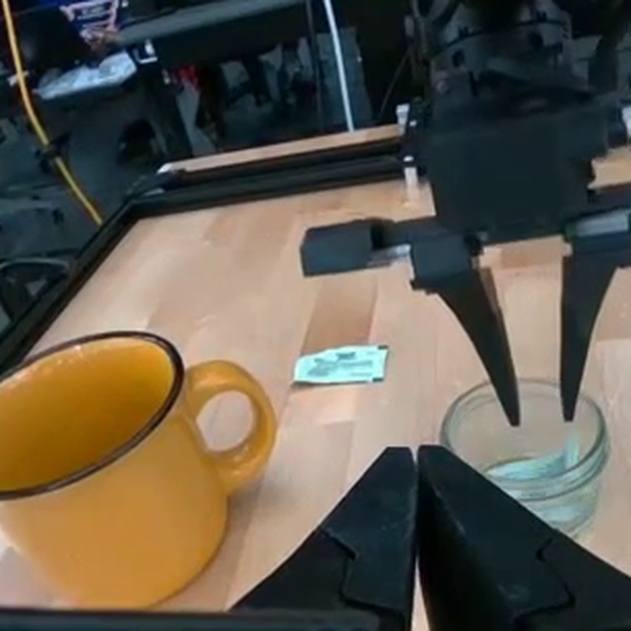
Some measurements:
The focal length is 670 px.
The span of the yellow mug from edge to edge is 4.6 inches.
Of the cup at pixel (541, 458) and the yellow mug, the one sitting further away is the yellow mug.
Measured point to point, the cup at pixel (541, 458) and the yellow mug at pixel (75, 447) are 9.2 inches apart.
